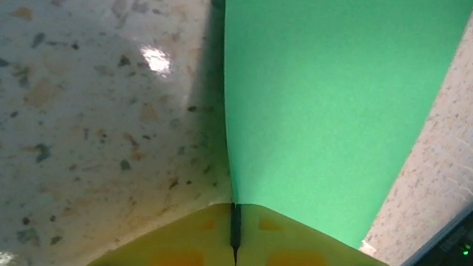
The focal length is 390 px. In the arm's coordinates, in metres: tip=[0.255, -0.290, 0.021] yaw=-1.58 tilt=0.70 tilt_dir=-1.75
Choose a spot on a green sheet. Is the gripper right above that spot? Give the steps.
Green sheet: at (341, 22)
Spot straight below the gripper: (209, 197)
Gap right in the picture ≈ 0.041 m
Gap up in the picture ≈ 0.037 m
Picture right, in the arm's axes = (cos(yaw), sin(yaw)) = (cos(-1.58), sin(-1.58)) = (-0.009, -1.000)
Picture up, in the arm's axes = (-sin(yaw), cos(yaw)) = (1.000, -0.009)
Move = gap right × picture right + gap up × picture up = 0.041 × (-0.009, -1.000) + 0.037 × (1.000, -0.009) = (0.037, -0.041) m
Goal = tip + move = (0.255, -0.290) + (0.037, -0.041) = (0.292, -0.331) m
Distance to move = √(0.037² + (-0.041)²) = 0.055 m
Lined up (within 0.02 m)? 0.055 ≥ 0.02, so no
